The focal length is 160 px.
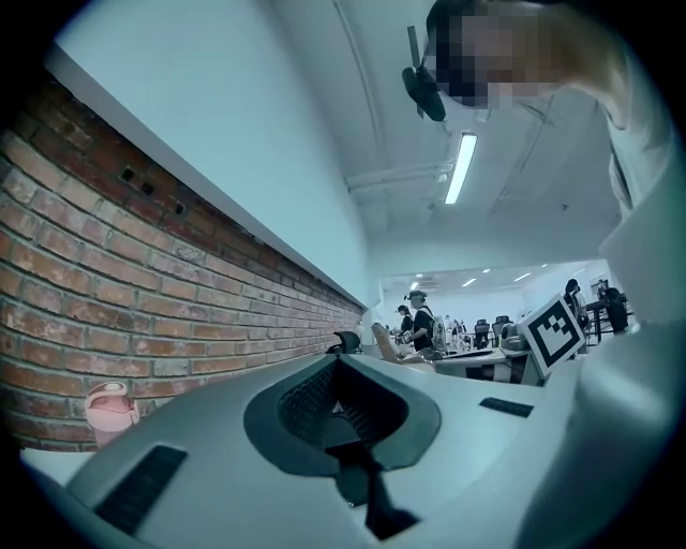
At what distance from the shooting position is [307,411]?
0.071 meters

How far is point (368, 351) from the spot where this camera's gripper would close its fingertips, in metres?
2.169

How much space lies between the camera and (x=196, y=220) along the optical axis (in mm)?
423

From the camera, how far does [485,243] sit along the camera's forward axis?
9.105ft

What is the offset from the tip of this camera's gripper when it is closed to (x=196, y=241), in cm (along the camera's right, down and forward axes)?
(-49.1, -16.5, 31.8)

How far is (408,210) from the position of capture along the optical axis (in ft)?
9.584

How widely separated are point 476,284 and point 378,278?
297.9 cm

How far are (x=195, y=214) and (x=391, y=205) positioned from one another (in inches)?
116.34

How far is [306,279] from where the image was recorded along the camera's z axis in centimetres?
113.7

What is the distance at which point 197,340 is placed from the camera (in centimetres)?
40.2

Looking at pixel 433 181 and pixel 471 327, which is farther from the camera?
pixel 471 327

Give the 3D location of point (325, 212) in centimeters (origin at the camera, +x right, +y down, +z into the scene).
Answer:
(-12.7, -48.9, 121.8)

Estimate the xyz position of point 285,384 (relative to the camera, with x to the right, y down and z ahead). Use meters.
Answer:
(-0.027, 0.054, 0.068)

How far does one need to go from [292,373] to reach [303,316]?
104.7 cm

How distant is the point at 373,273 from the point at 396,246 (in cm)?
78.2

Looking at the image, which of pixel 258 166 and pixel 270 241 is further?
pixel 270 241

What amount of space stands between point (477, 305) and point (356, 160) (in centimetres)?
455.4

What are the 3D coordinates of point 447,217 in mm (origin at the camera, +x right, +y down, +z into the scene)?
(2364, -1296, 3126)

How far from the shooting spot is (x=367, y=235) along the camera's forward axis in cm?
356.7

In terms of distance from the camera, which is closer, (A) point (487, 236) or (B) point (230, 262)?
(B) point (230, 262)

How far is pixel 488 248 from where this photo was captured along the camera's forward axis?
2.741m

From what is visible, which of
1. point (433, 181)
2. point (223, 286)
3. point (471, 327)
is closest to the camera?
point (223, 286)

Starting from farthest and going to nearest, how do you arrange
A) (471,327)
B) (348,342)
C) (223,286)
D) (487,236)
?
(471,327) → (487,236) → (348,342) → (223,286)

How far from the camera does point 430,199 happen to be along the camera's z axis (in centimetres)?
244.2

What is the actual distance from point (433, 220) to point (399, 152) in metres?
1.855

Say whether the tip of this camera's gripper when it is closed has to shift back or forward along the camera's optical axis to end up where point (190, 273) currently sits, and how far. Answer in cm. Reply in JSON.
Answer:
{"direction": "forward", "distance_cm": 29.5}

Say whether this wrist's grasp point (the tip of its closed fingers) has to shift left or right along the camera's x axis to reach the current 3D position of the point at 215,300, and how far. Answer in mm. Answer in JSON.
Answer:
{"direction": "left", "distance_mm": 457}
